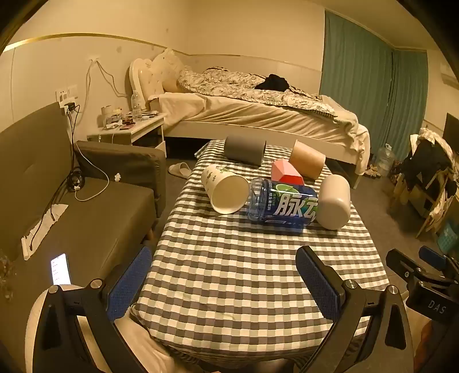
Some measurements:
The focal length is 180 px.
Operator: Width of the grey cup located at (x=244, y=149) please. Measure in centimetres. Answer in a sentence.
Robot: Width-wise, the grey cup located at (x=244, y=149) comes in at 6.3 centimetres.
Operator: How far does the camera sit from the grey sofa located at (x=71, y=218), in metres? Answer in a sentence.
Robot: The range from the camera to the grey sofa located at (x=71, y=218) is 0.497 metres.
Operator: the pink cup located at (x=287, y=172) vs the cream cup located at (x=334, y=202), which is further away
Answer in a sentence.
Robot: Between the pink cup located at (x=287, y=172) and the cream cup located at (x=334, y=202), the greater distance from the camera belongs to the pink cup.
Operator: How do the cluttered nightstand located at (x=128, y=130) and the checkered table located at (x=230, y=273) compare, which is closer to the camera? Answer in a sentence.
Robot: Measured from the camera, the closer of the cluttered nightstand located at (x=128, y=130) and the checkered table located at (x=230, y=273) is the checkered table.
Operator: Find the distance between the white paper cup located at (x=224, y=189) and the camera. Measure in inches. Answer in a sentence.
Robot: Relative to the camera, the white paper cup located at (x=224, y=189) sits at a depth of 11.1 inches.
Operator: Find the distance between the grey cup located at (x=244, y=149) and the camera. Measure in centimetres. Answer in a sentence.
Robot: The camera sees the grey cup located at (x=244, y=149) at a depth of 42.4 centimetres.
